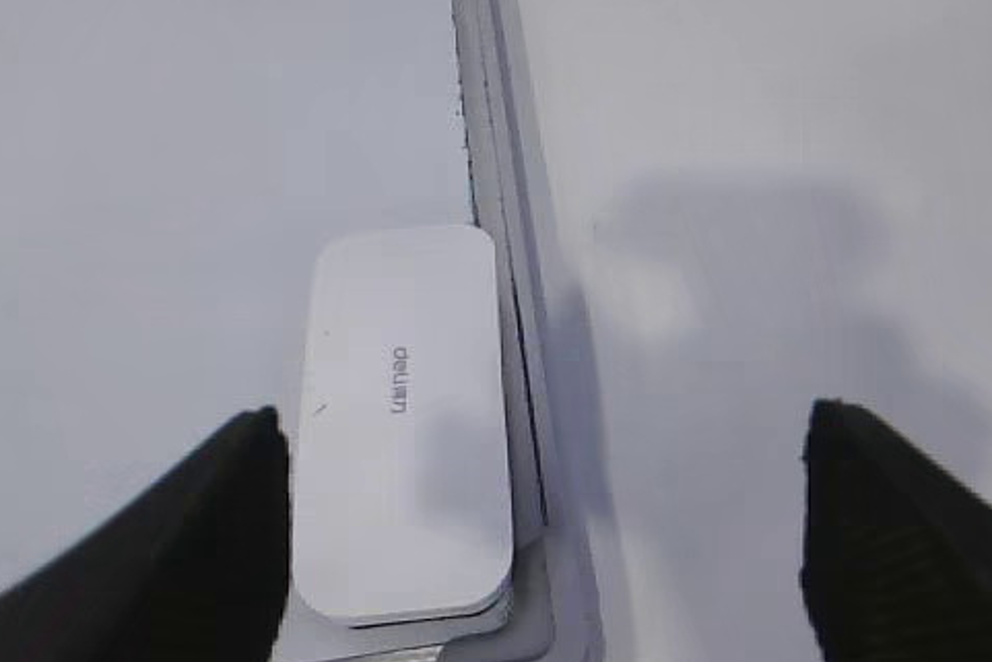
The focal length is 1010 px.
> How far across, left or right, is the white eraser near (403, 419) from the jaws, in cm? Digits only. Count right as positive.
-3.8
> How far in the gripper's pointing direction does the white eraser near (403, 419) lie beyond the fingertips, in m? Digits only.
0.152
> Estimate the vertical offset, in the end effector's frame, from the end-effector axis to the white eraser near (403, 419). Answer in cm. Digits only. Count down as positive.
9.3
